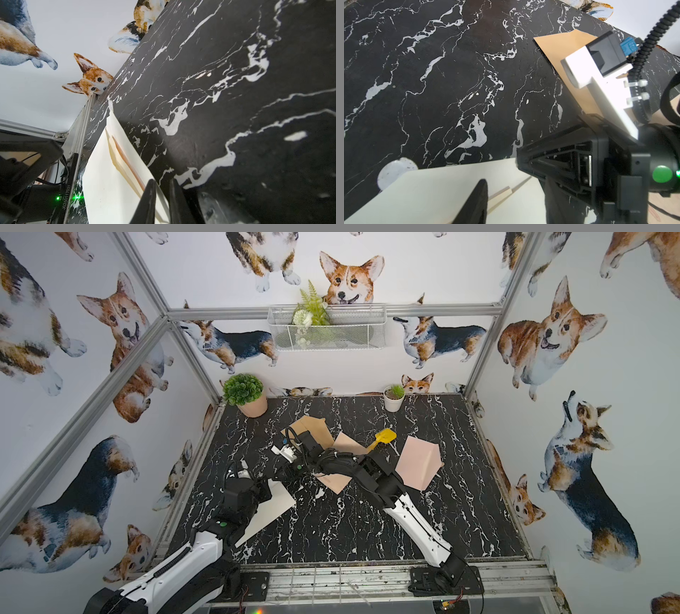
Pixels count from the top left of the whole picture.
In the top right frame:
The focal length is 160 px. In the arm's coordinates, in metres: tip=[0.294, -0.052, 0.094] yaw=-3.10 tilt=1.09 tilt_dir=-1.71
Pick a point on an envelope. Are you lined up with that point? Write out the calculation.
Envelope: at (429, 195)
Spot straight below the gripper: (492, 196)
Offset right in the picture ≈ -0.059 m
Offset up in the picture ≈ 0.000 m
Picture right, in the arm's axes = (cos(yaw), sin(yaw)) = (cos(-3.10), sin(-3.10)) = (-0.999, -0.042)
Picture up, in the arm's axes = (-sin(yaw), cos(yaw)) = (0.042, -0.999)
Move = offset right × picture right + offset up × picture up = -0.059 × (-0.999, -0.042) + 0.000 × (0.042, -0.999) = (0.059, 0.002) m
New position = tip + move = (0.294, -0.052) + (0.059, 0.002) = (0.353, -0.050) m
Length of the move = √(0.059² + 0.002²) = 0.059 m
Lined up (within 0.02 m)? 0.059 ≥ 0.02, so no
